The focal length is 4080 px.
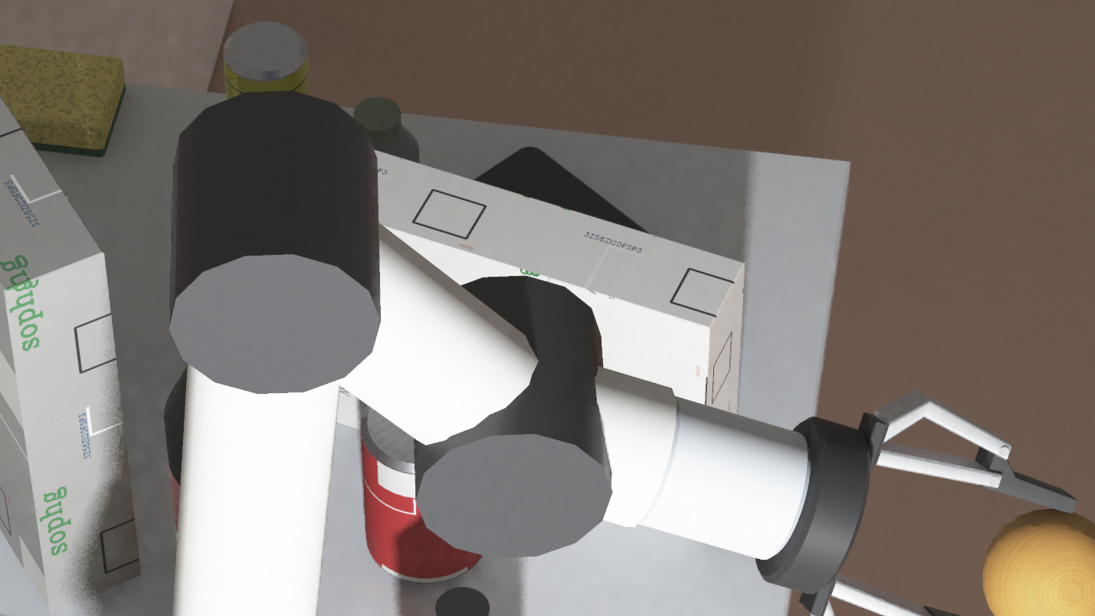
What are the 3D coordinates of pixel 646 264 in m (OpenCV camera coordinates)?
(0.057, -0.025, 2.356)

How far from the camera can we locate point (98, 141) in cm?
267.0

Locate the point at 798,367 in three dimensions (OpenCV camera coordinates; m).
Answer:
(0.157, 0.037, 2.559)

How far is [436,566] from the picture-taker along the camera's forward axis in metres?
2.426

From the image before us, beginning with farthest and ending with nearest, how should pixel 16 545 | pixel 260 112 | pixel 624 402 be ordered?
pixel 16 545, pixel 624 402, pixel 260 112

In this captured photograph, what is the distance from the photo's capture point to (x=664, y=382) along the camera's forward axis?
7.784 ft

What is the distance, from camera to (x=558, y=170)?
8.738 feet

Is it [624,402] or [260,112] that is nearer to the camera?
[260,112]

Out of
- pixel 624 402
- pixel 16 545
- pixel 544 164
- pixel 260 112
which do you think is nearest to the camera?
pixel 260 112

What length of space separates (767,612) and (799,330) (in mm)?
227

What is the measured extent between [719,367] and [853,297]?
130.1cm

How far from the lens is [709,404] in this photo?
2.378m

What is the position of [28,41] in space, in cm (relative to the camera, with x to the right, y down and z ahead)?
(-46.4, -23.8, 365.4)

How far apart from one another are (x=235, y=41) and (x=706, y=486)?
0.758 meters

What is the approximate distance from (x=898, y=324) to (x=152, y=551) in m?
1.312

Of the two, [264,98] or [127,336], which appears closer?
[264,98]

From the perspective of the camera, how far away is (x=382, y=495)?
7.842 feet

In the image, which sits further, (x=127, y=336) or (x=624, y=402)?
(x=127, y=336)

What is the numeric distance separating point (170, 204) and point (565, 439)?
2.795 ft

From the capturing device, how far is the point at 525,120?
381.4 cm

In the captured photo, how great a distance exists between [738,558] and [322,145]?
75.8cm

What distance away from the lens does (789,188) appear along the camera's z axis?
104.87 inches

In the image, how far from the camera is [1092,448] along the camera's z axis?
3546mm
